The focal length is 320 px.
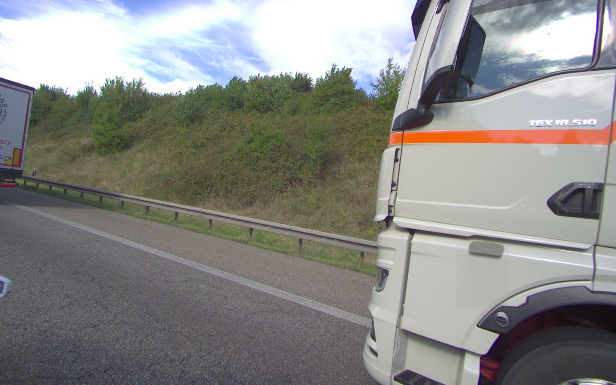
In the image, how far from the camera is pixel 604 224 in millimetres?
1681

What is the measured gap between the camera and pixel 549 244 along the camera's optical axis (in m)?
1.78

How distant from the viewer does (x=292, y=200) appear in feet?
51.2

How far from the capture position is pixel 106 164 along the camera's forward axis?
27.4 m

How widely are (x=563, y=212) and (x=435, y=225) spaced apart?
68 centimetres

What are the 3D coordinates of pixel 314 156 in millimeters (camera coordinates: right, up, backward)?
(249, 2239, -16339)

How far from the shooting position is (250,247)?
29.2ft

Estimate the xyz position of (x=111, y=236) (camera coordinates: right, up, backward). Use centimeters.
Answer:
(-489, -85, -781)

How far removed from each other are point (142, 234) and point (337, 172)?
10563 millimetres

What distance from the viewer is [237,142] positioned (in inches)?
891

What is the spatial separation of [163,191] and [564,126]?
20588mm

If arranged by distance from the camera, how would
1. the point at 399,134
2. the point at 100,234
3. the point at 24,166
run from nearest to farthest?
the point at 399,134 < the point at 100,234 < the point at 24,166

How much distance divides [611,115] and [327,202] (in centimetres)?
1344

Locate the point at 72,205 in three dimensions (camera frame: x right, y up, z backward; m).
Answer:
(-10.22, -0.18, -13.68)

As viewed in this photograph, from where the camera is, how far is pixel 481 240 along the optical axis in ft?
6.49

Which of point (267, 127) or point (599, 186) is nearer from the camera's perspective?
point (599, 186)

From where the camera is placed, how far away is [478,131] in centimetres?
202

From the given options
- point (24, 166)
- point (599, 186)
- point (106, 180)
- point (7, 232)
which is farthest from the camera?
point (106, 180)

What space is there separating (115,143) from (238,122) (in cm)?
1213

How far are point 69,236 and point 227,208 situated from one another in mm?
8778

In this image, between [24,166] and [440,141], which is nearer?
[440,141]

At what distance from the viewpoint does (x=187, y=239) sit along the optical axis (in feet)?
29.3
